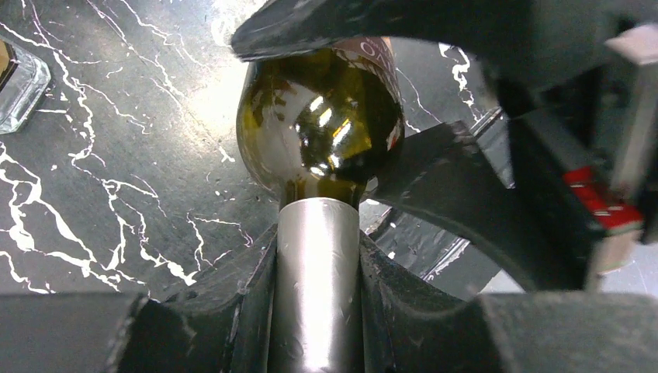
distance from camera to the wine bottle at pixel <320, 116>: 4.6 in
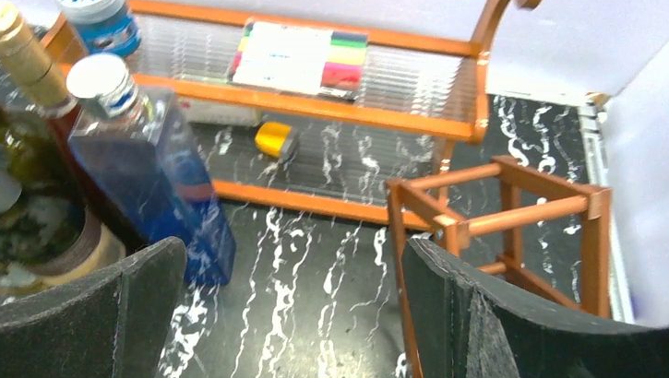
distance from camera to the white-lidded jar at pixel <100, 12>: 15.8 in
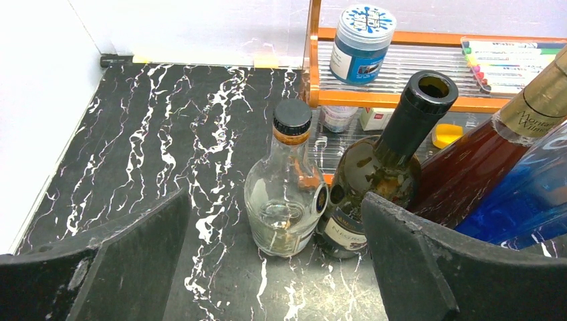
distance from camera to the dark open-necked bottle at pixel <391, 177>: 9.3 in
